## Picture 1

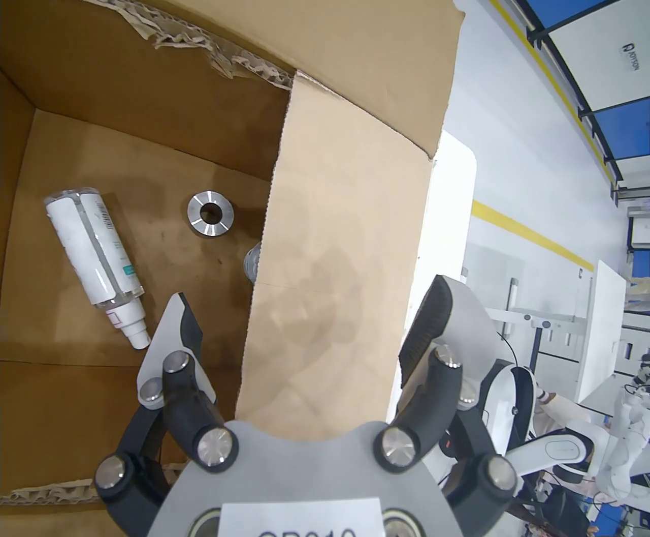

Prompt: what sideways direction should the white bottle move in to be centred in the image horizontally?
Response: right

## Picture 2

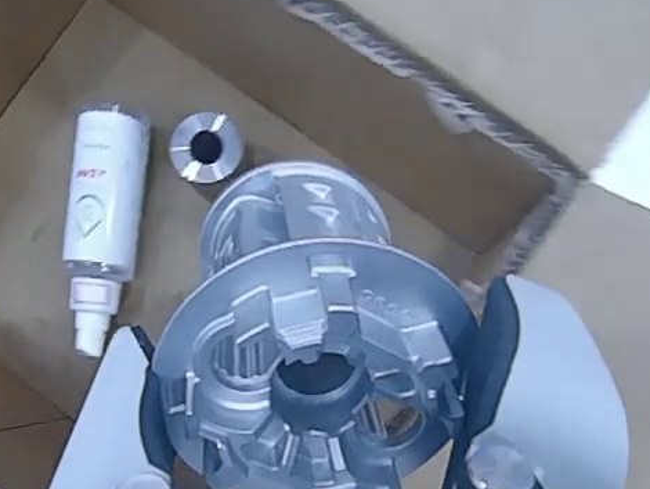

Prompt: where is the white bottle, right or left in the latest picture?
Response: left

